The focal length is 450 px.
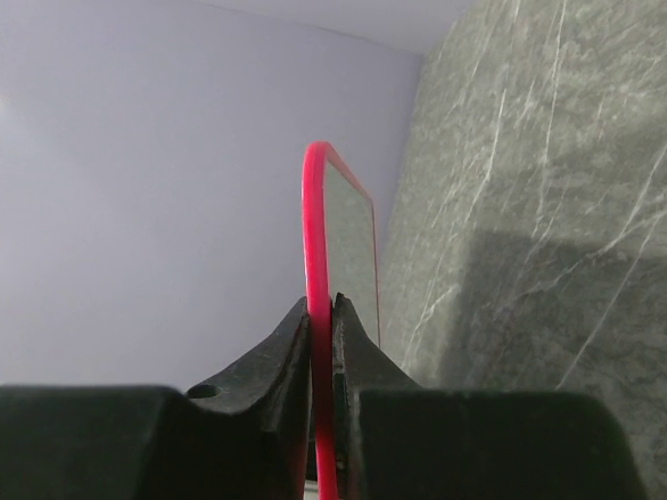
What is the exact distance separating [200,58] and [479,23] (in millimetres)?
572

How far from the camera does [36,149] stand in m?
0.908

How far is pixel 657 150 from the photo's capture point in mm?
256

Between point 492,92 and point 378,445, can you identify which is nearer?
point 378,445

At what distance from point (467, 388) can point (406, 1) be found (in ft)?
1.983

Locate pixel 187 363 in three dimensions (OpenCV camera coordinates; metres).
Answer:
(-0.324, 0.253, 0.993)

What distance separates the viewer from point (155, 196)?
37.15 inches

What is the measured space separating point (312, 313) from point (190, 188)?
0.891 m

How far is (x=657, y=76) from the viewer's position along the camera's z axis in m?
0.266

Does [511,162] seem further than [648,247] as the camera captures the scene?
Yes

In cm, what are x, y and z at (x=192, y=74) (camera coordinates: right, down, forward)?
(-29.0, -36.1, 92.2)

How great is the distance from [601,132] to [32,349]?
3.607 ft

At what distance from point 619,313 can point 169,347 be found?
0.915m

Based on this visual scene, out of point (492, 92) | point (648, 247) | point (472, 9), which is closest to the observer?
point (648, 247)

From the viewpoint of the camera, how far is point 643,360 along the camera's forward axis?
0.239m

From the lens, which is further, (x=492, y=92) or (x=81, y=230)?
(x=81, y=230)

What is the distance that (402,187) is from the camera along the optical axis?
0.898m

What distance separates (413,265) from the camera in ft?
2.355

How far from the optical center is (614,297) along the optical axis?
0.269 meters

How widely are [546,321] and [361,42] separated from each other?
0.785 metres

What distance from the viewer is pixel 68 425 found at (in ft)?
0.109

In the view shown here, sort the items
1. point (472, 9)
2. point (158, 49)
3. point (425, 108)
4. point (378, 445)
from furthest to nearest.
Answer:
point (158, 49) > point (425, 108) > point (472, 9) > point (378, 445)

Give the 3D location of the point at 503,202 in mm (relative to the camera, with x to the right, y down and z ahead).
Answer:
(170, -48, 442)
